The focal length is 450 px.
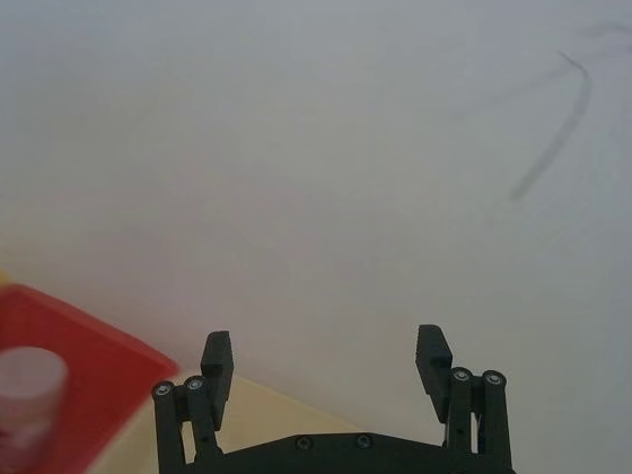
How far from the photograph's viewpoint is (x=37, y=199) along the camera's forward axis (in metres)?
0.43

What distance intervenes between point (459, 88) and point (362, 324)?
0.22 metres

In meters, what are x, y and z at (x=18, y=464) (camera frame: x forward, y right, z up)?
(0.304, -0.210, -0.161)

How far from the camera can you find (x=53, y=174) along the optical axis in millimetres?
418

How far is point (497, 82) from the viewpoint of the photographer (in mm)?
312

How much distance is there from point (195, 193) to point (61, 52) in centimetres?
16.5

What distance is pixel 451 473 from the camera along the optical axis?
0.329 ft

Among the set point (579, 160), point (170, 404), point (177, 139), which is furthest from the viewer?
point (177, 139)

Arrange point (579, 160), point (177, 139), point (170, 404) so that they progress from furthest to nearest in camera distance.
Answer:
point (177, 139), point (579, 160), point (170, 404)

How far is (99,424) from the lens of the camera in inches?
13.85

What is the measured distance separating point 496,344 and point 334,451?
1.058ft

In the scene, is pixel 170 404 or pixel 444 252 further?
pixel 444 252

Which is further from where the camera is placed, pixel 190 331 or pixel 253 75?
pixel 190 331

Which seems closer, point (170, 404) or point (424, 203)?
point (170, 404)

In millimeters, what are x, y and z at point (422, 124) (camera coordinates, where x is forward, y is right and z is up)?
(336, 80, 85)

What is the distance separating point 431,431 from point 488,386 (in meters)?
0.33

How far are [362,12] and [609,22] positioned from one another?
0.16 m

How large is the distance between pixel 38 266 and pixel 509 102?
0.47m

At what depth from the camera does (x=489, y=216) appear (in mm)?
350

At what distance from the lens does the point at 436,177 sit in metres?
0.35

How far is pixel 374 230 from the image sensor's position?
0.38m

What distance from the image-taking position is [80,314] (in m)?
0.37

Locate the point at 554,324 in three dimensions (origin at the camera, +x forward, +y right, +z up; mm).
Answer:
(369, 198, -73)
